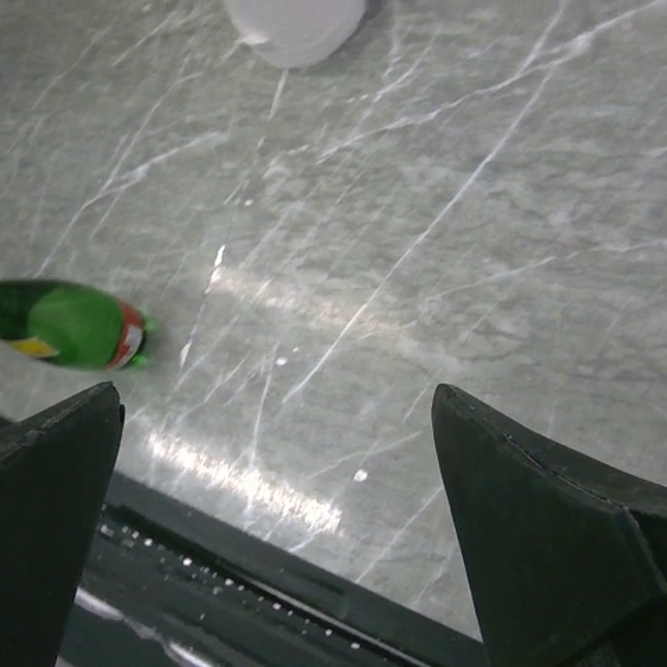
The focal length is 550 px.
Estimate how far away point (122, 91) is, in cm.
54.1
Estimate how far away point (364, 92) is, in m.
0.455
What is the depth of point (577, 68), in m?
0.403
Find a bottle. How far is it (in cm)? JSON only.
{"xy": [68, 325], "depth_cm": 39.1}
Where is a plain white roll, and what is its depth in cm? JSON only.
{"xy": [291, 34], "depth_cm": 43.8}
